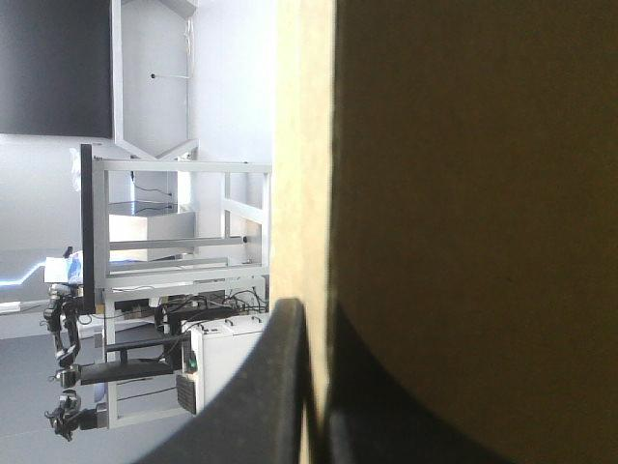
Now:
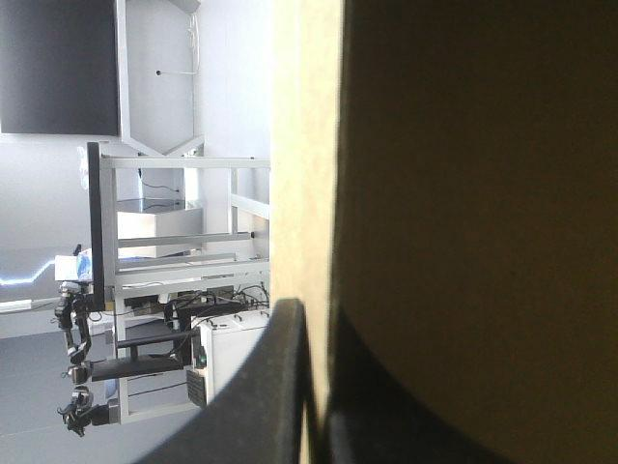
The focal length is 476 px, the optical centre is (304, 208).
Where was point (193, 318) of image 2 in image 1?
[184, 322]
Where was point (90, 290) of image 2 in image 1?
[80, 293]
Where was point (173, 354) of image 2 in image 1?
[163, 358]
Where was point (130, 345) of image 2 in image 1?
[120, 349]
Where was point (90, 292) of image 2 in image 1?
[80, 295]
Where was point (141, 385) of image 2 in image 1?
[130, 389]
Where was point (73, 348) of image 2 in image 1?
[62, 351]
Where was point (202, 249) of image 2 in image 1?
[194, 253]
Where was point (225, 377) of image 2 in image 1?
[218, 380]
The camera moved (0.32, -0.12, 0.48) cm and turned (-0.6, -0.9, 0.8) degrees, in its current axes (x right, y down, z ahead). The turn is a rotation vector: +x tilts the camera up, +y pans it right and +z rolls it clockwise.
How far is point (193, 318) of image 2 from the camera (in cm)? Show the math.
Match in image 1: (184, 322)
Lens distortion: small
Corrected for the turn = (184, 322) rotated by (0.6, 0.9, -0.8) degrees = (194, 318)
Disparity in x = 194 - 193 = 1 px, too small to triangulate
Depth by eye ≈ 295.3 cm
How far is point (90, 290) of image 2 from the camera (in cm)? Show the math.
Match in image 1: (80, 293)
Lens distortion: small
Corrected for the turn = (80, 293) rotated by (0.6, 0.9, -0.8) degrees = (91, 290)
Disparity in x = 91 - 90 = 1 px, too small to triangulate
Depth by eye ≈ 260.1 cm
